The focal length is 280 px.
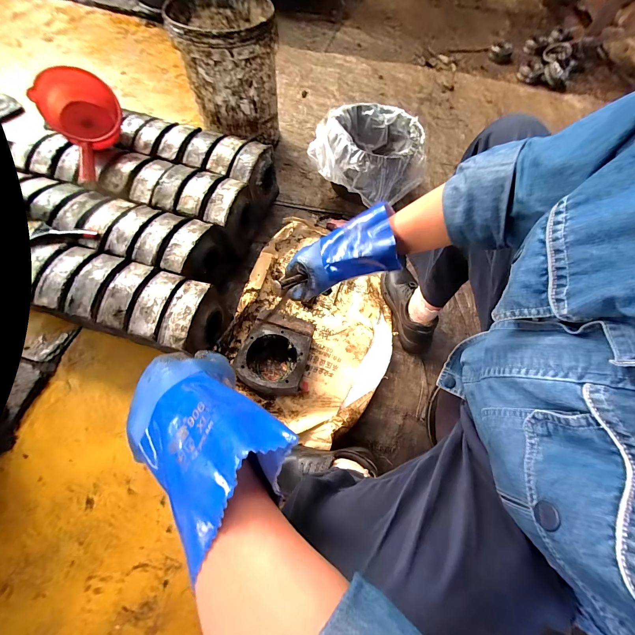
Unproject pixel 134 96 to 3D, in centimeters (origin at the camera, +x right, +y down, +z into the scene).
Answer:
(-69.0, -83.4, 104.0)

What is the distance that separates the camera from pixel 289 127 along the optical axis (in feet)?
3.338

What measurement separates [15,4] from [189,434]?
2161 millimetres

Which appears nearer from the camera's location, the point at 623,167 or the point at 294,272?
the point at 623,167

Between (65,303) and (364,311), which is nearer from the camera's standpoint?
(65,303)

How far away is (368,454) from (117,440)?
552 mm

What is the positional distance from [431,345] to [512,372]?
0.536m

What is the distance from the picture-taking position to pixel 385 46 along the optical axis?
1.137 metres

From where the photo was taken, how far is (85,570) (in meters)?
0.513

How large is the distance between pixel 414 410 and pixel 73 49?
1.822 m

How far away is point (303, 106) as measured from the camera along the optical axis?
3.444ft

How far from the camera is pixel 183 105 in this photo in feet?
3.410

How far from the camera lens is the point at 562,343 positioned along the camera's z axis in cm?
20.5

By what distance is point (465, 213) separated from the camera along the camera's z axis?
32.7cm

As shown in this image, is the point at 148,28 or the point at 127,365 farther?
the point at 148,28

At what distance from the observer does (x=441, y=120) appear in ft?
3.369

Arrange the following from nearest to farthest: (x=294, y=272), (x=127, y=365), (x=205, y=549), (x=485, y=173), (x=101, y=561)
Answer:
(x=205, y=549) → (x=485, y=173) → (x=294, y=272) → (x=101, y=561) → (x=127, y=365)

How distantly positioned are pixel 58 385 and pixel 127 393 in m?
0.154

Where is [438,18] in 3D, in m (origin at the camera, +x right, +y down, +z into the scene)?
(0.505, -1.250, 1.151)

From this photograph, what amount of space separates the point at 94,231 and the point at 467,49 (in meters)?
1.503

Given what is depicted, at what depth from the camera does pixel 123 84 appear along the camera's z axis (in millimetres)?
1062

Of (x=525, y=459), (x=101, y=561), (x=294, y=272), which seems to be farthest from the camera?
(x=101, y=561)

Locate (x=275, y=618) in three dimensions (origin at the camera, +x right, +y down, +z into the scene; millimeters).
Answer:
(-21, 152, 139)
